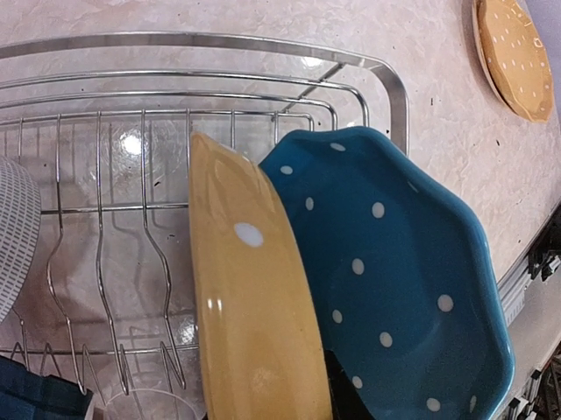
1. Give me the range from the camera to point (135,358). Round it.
0.22 m
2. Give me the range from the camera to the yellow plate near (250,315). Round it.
0.07 m
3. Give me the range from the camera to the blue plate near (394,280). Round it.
0.12 m
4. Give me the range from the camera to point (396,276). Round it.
0.12 m
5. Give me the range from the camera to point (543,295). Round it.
0.49 m
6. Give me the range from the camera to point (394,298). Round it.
0.12 m
